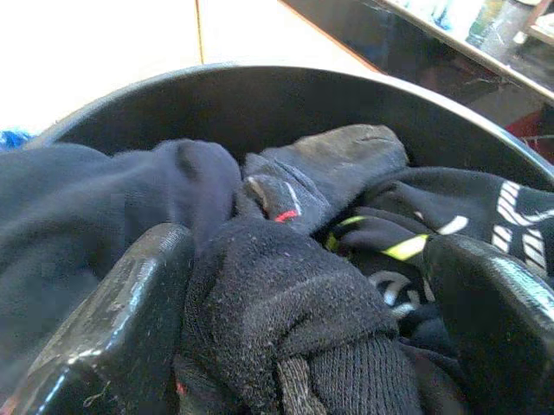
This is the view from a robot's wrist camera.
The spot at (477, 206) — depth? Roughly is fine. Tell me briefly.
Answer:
The range from the camera to the spot at (477, 206) is 18cm.
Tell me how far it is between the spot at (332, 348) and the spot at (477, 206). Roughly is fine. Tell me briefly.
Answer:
Measured point to point, the spot at (332, 348) and the spot at (477, 206) are 14cm apart.
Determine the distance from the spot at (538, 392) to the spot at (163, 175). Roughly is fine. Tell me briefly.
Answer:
The distance separating the spot at (538, 392) and the spot at (163, 175) is roughly 13cm.
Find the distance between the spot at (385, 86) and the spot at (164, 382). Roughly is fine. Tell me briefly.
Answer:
From the spot at (385, 86) to the spot at (164, 382) it is 21cm.
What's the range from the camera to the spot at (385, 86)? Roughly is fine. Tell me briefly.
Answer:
Measured from the camera, the spot at (385, 86) is 22cm away.
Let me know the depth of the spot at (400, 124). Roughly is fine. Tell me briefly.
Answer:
Relative to the camera, the spot at (400, 124) sits at a depth of 24cm.
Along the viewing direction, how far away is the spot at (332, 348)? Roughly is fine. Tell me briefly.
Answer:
The estimated depth of the spot at (332, 348) from the camera is 8cm.
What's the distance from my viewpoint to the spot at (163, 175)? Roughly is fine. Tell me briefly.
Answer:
Looking through the camera, the spot at (163, 175) is about 14cm away.
